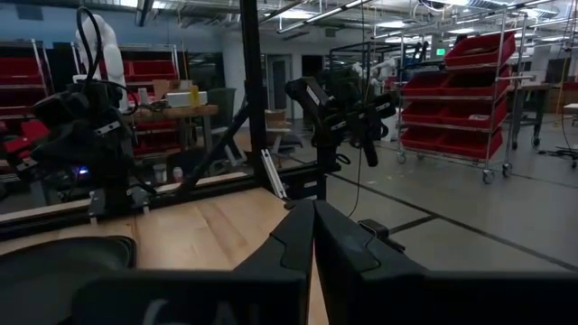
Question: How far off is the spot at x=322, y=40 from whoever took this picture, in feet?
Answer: 19.0

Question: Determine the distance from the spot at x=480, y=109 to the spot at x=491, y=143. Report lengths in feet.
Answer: 1.4

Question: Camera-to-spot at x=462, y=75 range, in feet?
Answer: 12.0

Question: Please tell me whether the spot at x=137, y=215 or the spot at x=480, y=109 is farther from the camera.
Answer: spot at x=480, y=109

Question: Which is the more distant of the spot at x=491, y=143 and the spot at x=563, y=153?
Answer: spot at x=563, y=153

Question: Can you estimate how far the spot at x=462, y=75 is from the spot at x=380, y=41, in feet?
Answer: 8.2

